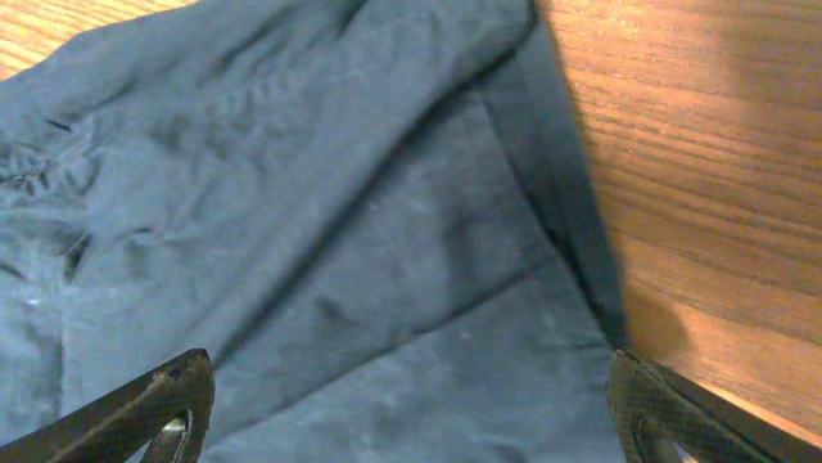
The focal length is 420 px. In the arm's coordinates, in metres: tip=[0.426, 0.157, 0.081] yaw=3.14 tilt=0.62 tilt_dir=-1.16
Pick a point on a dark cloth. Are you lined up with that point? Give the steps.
Dark cloth: pixel (298, 198)
Going straight down, the gripper lands at: (465, 338)
Offset right in the picture ≈ -0.083 m
Offset up in the picture ≈ 0.066 m
Picture right, in the arm's axes = (cos(yaw), sin(yaw)) = (cos(3.14), sin(3.14)) = (-1.000, 0.002)
Picture up, in the arm's axes = (-sin(yaw), cos(yaw)) = (-0.002, -1.000)
Move = offset right * picture right + offset up * picture up = -0.083 * (-1.000, 0.002) + 0.066 * (-0.002, -1.000) = (0.083, -0.066) m
Goal = tip + move = (0.426, 0.157) + (0.083, -0.066) = (0.509, 0.091) m
Length of the move = sqrt(0.083^2 + (-0.066)^2) = 0.106 m
Lined up (within 0.02 m)? 0.106 >= 0.02, so no
